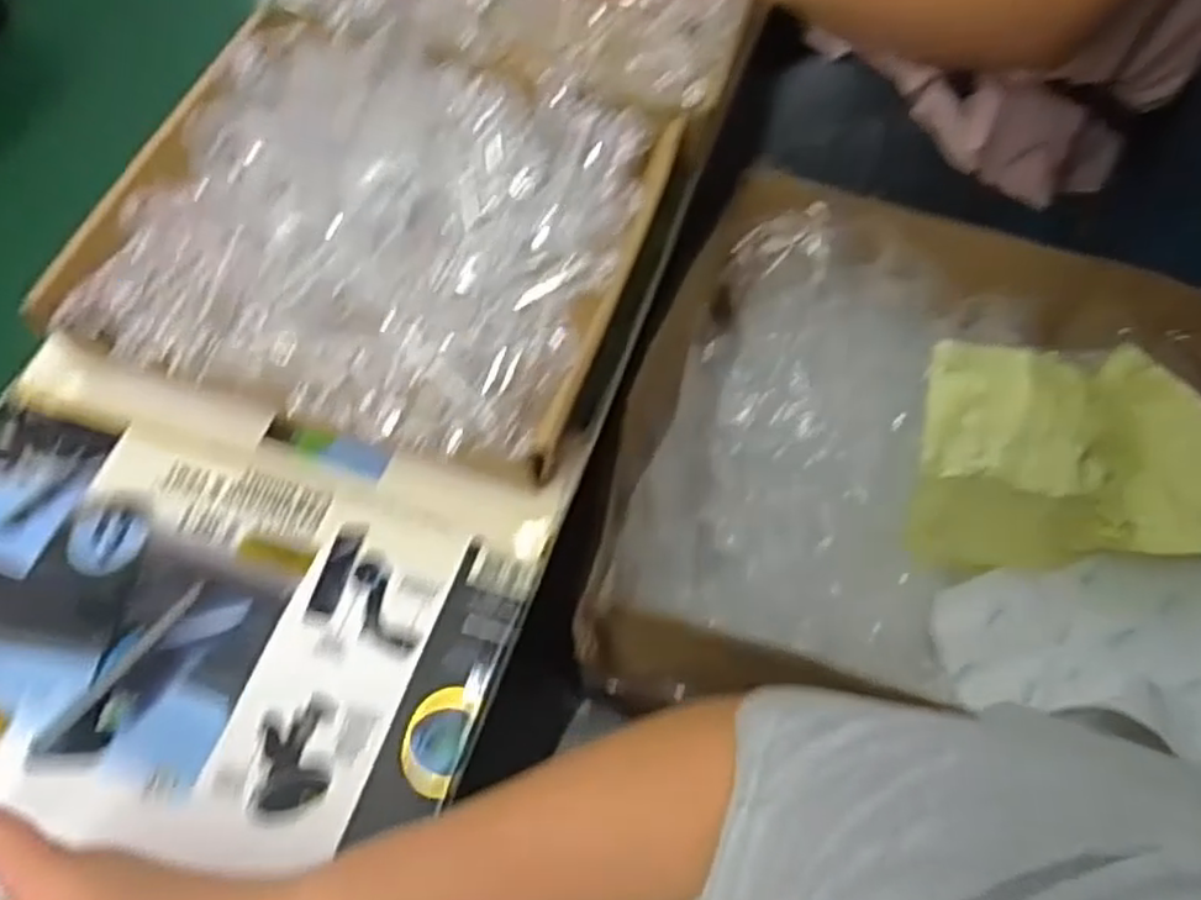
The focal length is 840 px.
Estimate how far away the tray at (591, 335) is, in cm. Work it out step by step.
Endpoints: (98, 201), (631, 344)
Actual size ≈ 33.7 cm
Size in pixels = √((631 − 98)² + (344 − 201)²) = 552 px
Depth = focal length × actual size / size in pixels = 840 × 33.7 / 552 = 51.3 cm
